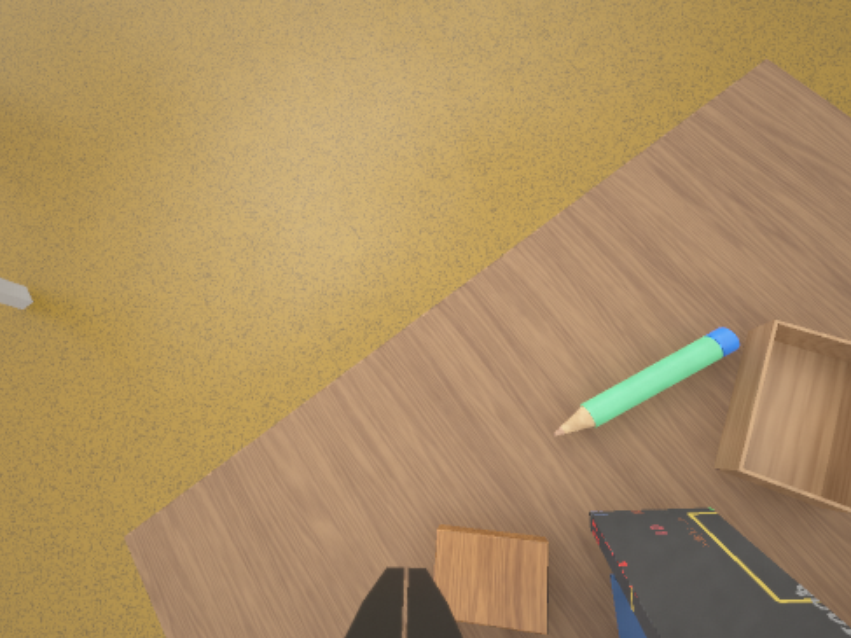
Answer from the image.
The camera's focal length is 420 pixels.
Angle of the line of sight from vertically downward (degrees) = 19°
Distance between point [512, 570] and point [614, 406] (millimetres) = 111mm
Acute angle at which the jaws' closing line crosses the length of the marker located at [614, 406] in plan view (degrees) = 29°
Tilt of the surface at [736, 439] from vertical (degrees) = 1°
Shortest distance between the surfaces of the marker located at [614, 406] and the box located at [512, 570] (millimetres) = 59mm
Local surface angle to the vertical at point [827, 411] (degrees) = 89°
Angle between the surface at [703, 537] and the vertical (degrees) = 19°
